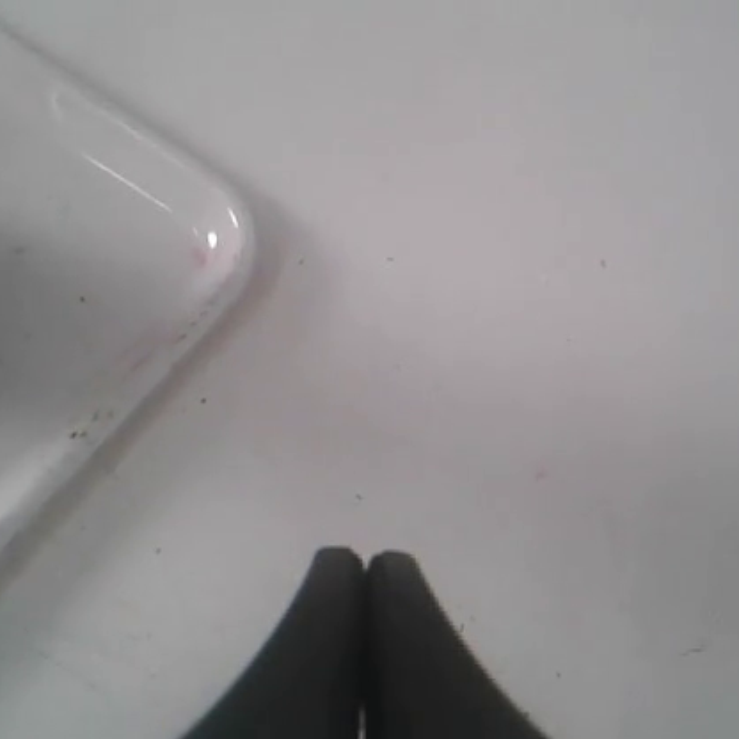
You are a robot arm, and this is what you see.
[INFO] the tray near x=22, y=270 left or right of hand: Left.
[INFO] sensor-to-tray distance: 27.4 cm.
